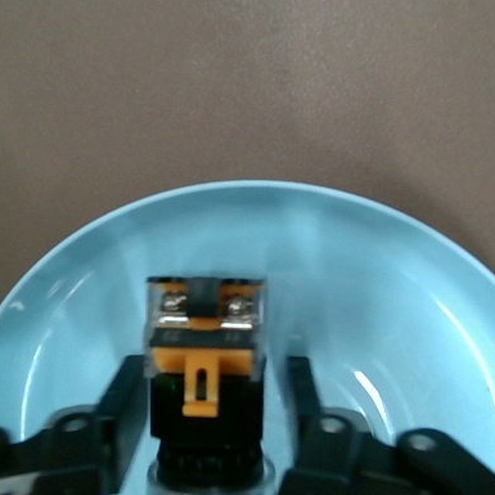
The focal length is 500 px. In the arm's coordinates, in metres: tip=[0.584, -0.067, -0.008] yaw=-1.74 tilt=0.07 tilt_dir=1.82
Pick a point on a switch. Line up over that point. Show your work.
Switch: pixel (206, 342)
Where the gripper would land: (215, 400)
Offset right in the picture ≈ 0.003 m
Offset up in the picture ≈ 0.034 m
Picture right, in the arm's axes = (cos(yaw), sin(yaw)) = (cos(-1.74), sin(-1.74)) = (-0.168, -0.986)
Picture up, in the arm's axes = (-sin(yaw), cos(yaw)) = (0.986, -0.168)
Move = offset right × picture right + offset up × picture up = 0.003 × (-0.168, -0.986) + 0.034 × (0.986, -0.168) = (0.033, -0.009) m
Goal = tip + move = (0.584, -0.067) + (0.033, -0.009) = (0.617, -0.076) m
Length of the move = √(0.033² + (-0.009)²) = 0.034 m
Lined up to begin with (within 0.02 m)? 0.034 ≥ 0.02, so no
